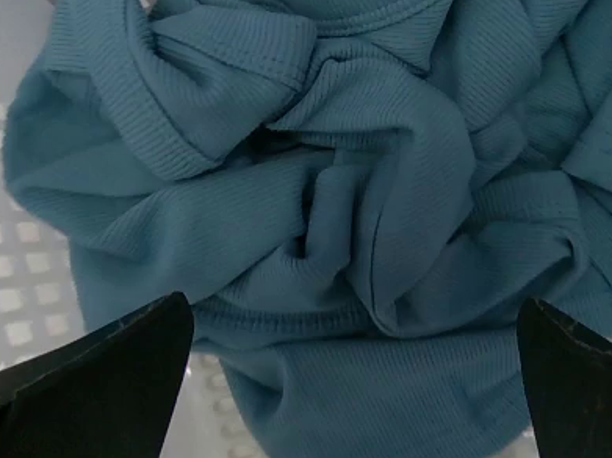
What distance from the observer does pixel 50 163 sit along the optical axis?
0.644 ft

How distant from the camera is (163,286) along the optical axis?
0.631 feet

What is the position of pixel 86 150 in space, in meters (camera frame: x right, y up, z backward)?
(-0.066, 0.024, -0.196)

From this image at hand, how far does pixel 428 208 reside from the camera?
0.171m

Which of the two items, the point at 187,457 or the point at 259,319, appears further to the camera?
the point at 187,457

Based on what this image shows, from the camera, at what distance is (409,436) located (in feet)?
0.696

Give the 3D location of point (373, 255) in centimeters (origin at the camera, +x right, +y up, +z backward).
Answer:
(2.0, -0.8, -17.6)

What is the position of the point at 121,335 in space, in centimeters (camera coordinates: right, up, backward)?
(-3.4, -2.0, -11.8)

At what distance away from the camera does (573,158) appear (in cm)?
19.4

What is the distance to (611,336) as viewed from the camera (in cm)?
20.6

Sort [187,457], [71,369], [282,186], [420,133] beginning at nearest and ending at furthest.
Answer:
[71,369] < [420,133] < [282,186] < [187,457]

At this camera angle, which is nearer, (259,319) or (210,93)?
(210,93)

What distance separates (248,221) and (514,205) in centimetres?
8.6

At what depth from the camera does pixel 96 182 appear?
195 mm

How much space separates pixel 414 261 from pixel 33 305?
4.70 inches

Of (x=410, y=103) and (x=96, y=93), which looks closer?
(x=410, y=103)

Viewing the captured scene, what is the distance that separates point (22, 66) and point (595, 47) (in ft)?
0.624

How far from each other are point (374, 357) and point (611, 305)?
85 mm

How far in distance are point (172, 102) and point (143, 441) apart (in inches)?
3.49

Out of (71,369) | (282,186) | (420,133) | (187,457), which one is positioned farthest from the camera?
(187,457)

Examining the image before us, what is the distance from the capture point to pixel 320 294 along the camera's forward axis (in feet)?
0.618

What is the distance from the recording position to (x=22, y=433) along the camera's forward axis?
3.34 inches

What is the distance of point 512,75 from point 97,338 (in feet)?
0.442
